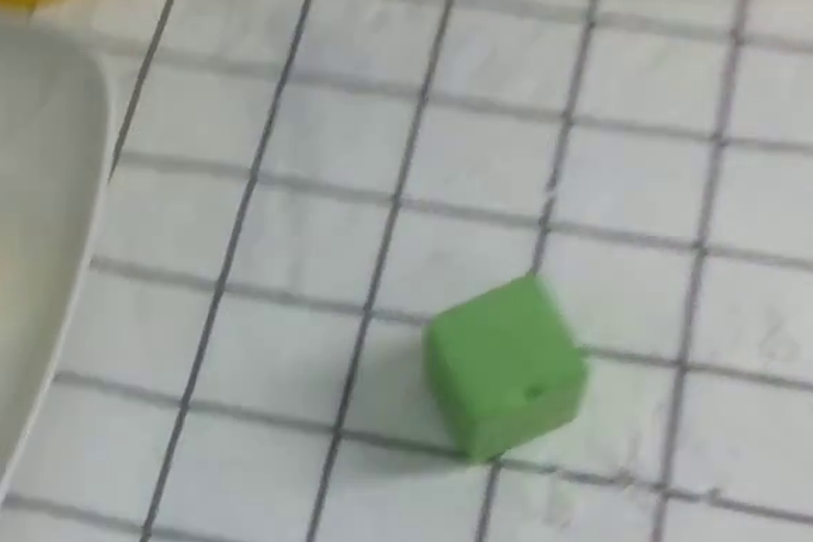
From this photo, how wide is the green cube at (501,365)? Give it in millimeters.
42 millimeters.
Find the distance between the green cube at (501,365) and the camera. Give it in millimeters.
334 millimeters.
